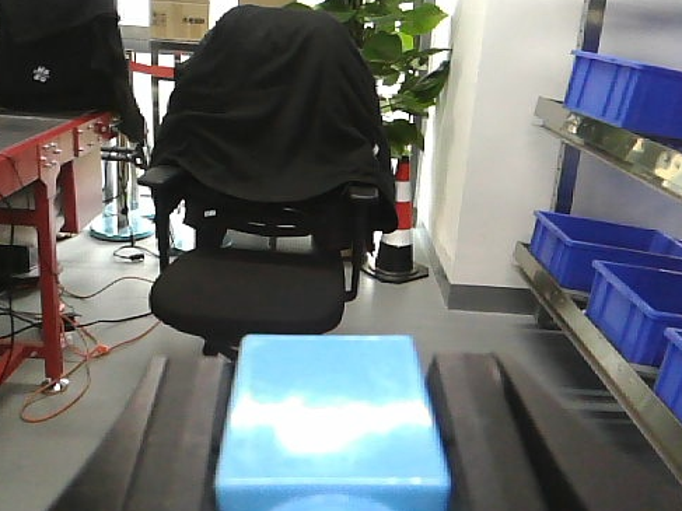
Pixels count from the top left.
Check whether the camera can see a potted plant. yes
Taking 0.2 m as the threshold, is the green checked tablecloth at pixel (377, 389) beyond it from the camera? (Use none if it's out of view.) none
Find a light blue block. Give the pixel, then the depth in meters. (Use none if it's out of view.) (333, 429), 0.09 m
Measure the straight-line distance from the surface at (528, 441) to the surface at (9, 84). 2.38 m
